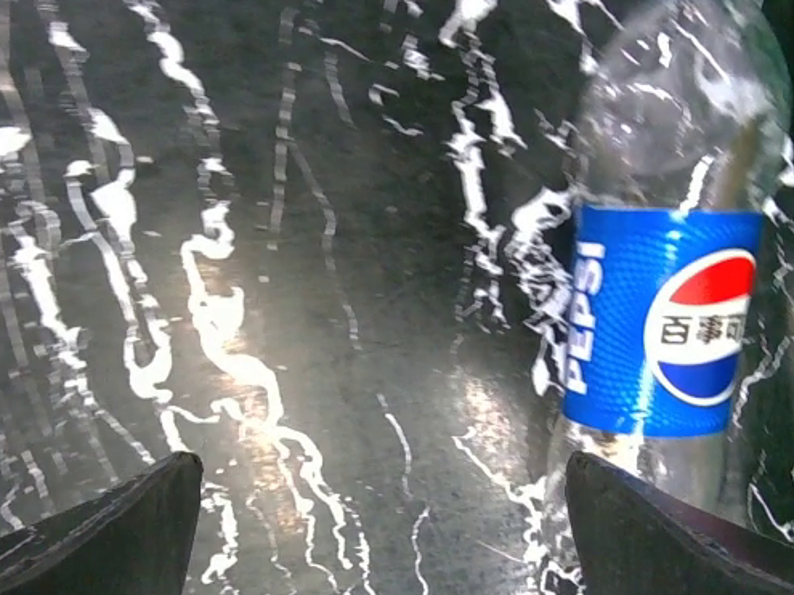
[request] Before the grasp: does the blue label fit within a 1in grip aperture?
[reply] nope
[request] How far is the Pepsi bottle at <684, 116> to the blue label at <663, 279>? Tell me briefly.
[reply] The 3D distance between the Pepsi bottle at <684, 116> and the blue label at <663, 279> comes to 2in.
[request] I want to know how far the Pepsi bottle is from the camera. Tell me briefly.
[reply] The Pepsi bottle lies at roughly 8in from the camera.
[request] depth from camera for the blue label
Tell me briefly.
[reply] The blue label lies at roughly 8in from the camera.
